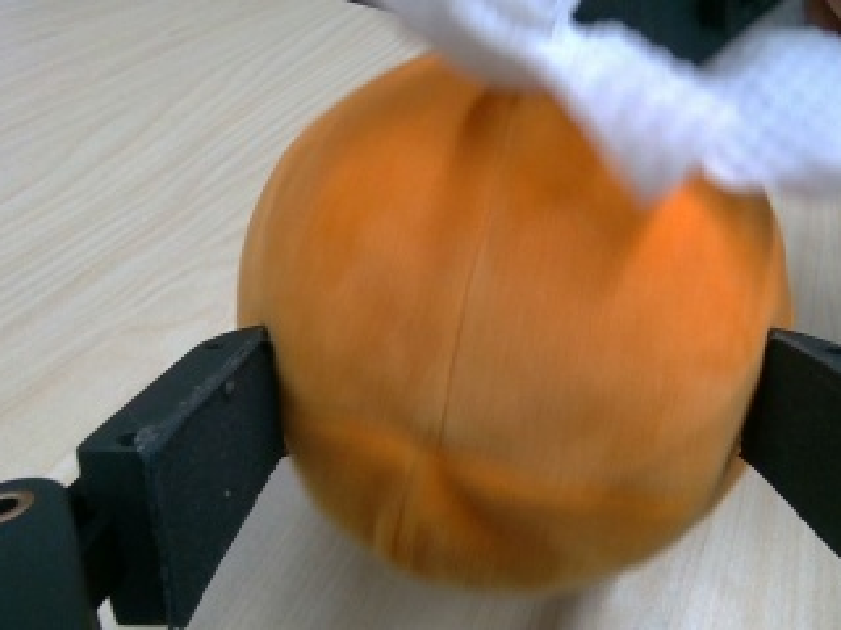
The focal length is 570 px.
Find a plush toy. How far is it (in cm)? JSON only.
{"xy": [513, 284], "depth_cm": 8.5}
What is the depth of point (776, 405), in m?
0.09
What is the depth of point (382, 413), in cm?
7.8
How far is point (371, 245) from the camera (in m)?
0.08
